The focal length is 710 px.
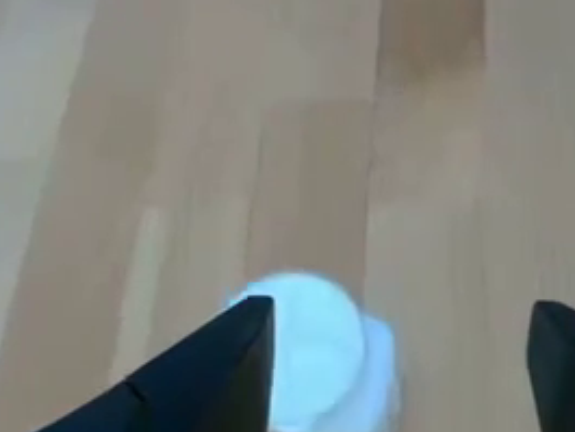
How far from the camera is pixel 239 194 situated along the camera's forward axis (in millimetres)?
296

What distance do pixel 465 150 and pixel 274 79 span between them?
0.302 feet

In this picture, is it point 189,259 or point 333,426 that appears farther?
point 189,259

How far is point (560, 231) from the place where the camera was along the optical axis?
26.4 centimetres

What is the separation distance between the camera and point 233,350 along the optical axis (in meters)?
0.08

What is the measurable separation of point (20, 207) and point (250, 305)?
0.783 ft

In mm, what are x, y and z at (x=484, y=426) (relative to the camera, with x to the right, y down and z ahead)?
(69, 73, 240)

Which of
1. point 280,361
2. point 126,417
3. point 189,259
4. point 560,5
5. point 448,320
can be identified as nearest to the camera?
point 126,417

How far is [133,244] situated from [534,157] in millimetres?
168

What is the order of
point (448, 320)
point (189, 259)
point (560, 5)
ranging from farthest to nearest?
point (560, 5) > point (189, 259) > point (448, 320)

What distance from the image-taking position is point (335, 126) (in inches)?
11.88

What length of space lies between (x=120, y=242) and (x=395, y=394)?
129 millimetres

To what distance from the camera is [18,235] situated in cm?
30.6

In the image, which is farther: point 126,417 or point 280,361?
point 280,361

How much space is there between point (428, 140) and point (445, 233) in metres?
0.04

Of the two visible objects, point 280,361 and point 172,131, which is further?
point 172,131

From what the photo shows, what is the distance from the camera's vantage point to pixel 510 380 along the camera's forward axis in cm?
24.5

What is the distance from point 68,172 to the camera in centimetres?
31.6

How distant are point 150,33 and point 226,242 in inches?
4.68

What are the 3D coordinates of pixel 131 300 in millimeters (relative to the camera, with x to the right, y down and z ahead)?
(-61, 34, 284)

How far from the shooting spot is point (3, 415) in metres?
0.27

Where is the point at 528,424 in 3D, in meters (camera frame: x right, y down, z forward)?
(0.084, 0.072, 0.238)

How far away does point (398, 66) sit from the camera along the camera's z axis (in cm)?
30.9
